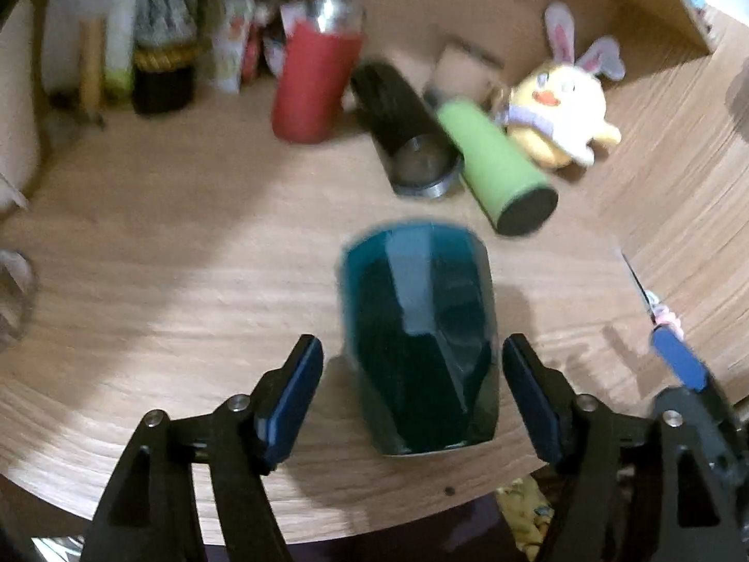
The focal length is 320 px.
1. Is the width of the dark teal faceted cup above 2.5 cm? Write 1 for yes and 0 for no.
1
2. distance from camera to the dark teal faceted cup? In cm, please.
10.4
